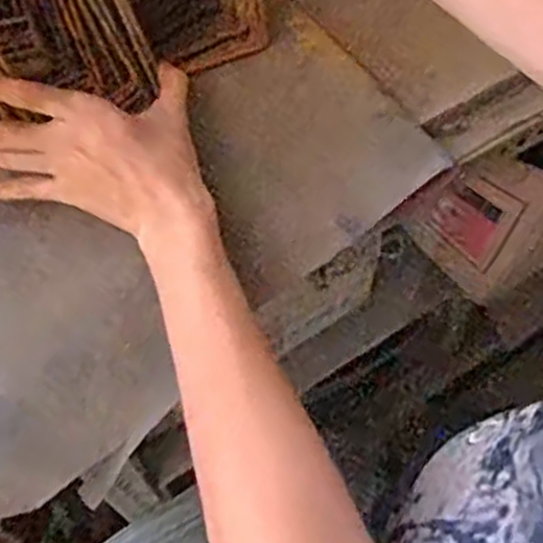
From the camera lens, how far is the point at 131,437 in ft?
1.555

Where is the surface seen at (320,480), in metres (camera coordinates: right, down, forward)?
(0.022, 0.094, 0.380)

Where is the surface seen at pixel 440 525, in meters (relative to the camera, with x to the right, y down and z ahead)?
(0.079, 0.117, 0.395)

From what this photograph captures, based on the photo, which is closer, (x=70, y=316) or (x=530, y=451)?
(x=530, y=451)

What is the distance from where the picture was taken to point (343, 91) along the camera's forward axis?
0.561m

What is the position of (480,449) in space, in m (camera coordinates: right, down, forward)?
(0.105, 0.087, 0.418)

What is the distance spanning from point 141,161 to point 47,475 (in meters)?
0.186

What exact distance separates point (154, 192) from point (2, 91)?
0.357 feet

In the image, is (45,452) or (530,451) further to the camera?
(45,452)

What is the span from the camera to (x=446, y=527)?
1.273ft

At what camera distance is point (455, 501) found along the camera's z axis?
40.1cm

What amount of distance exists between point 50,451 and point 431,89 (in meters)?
0.349

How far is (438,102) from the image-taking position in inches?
21.83

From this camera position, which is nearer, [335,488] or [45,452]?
[335,488]

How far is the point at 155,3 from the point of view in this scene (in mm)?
553

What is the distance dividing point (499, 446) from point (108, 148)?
0.898 ft

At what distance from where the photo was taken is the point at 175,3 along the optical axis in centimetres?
55.7

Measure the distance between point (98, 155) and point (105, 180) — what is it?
16 mm

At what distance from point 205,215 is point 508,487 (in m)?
0.214

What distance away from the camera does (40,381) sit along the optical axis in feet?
1.576

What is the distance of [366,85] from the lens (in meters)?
0.551
